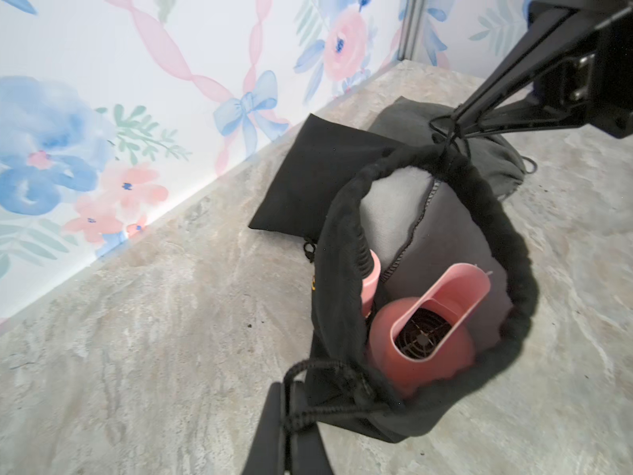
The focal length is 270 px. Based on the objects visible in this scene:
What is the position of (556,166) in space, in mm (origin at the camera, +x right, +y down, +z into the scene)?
(364, -101, 453)

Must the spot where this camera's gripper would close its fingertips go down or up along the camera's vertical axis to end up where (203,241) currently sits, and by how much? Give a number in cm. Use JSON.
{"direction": "up", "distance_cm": 4.6}

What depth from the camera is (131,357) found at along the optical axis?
0.915 feet

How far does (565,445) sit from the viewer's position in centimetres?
24.7

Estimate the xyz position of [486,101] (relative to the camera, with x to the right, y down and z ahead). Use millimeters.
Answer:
(128, -97, 221)

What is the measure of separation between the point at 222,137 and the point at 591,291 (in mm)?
531

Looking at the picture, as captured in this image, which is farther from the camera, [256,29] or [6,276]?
[256,29]

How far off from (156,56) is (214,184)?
18.3cm

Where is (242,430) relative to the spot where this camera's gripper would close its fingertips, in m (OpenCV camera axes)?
(-0.060, 0.119, 0.149)

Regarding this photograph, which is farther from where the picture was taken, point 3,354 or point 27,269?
point 27,269

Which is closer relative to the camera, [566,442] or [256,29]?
[566,442]

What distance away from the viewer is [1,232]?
277 millimetres

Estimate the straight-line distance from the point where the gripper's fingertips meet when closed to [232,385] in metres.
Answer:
0.21

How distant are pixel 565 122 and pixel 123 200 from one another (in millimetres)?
488

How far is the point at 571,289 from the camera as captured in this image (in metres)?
0.33

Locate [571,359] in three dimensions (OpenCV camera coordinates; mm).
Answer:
(247, 112, 288)

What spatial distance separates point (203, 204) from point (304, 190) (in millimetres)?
185

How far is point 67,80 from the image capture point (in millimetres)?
269

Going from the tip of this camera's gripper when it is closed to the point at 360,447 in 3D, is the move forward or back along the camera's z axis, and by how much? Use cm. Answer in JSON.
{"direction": "forward", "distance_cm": 14.5}

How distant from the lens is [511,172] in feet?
1.26

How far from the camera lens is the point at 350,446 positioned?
9.41 inches

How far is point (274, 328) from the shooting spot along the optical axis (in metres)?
0.30

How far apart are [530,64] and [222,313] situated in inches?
13.34

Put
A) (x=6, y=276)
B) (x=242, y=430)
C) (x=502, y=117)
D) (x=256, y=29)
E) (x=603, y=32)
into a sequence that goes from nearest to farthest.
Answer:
(x=603, y=32), (x=502, y=117), (x=242, y=430), (x=6, y=276), (x=256, y=29)

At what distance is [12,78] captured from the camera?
236mm

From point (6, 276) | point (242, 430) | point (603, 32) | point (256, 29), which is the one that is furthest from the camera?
point (256, 29)

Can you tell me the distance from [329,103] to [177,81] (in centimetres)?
33.8
